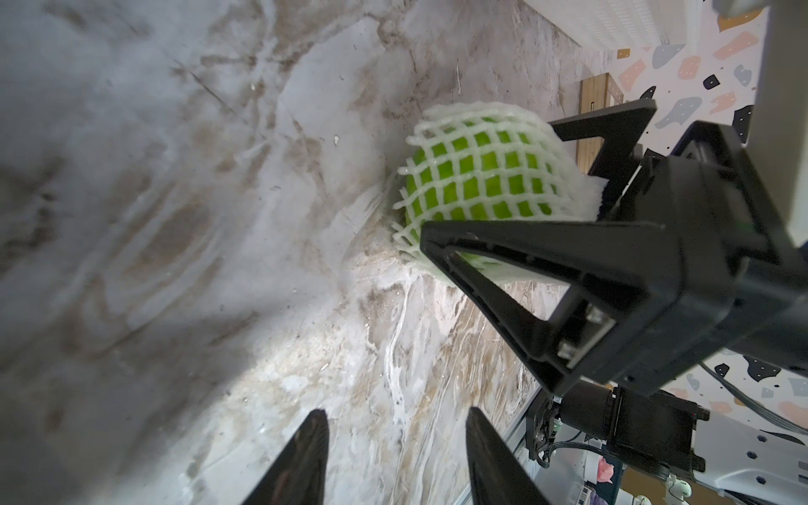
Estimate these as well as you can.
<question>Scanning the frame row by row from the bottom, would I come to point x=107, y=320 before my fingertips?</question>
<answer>no</answer>
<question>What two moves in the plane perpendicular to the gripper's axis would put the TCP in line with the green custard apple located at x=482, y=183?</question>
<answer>right: 36 mm, then up: 61 mm</answer>
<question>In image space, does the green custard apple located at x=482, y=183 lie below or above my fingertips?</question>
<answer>above</answer>
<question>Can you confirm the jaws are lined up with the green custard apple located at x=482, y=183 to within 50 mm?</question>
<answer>no</answer>
